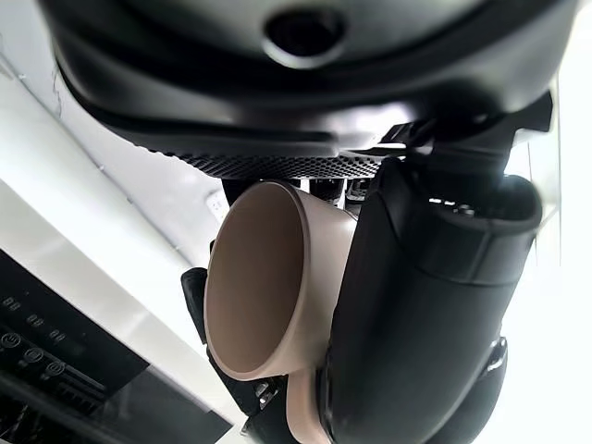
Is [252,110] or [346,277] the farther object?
[346,277]

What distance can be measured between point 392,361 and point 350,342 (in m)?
0.012

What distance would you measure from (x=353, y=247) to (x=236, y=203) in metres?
0.069

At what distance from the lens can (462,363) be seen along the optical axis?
7.1 cm

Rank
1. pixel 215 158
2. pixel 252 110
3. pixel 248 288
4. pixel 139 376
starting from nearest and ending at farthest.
pixel 252 110
pixel 215 158
pixel 248 288
pixel 139 376

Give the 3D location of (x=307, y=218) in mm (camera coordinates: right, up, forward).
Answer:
(-1, 5, 97)

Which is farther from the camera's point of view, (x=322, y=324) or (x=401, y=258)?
(x=322, y=324)

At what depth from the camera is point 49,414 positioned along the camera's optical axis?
0.302 metres

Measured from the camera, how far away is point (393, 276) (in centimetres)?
6.7

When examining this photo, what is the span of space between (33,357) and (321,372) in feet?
1.129

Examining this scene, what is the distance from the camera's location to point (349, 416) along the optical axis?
83 millimetres

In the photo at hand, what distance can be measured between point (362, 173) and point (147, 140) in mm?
72

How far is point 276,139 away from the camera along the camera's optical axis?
63mm

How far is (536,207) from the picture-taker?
0.065 metres

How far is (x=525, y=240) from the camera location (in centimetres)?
6.1

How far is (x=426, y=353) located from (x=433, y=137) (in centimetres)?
5.1

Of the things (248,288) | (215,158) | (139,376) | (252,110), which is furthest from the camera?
(139,376)

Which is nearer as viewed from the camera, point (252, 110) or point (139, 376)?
point (252, 110)

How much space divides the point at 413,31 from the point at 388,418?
0.297 feet

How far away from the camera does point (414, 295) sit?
0.216 feet

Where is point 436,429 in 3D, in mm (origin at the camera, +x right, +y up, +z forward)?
(37, -58, 83)

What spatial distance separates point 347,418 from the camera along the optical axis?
0.083m

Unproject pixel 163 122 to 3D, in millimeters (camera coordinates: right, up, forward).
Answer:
(-32, 24, 61)
